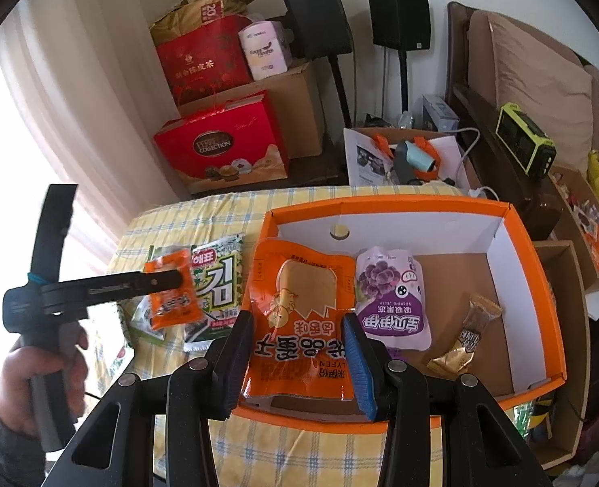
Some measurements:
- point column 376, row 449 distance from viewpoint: 14.6 centimeters
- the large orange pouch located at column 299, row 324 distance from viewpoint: 11.1 centimeters
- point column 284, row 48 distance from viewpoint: 52.0 centimeters
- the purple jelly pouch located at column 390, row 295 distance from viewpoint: 20.7 centimeters
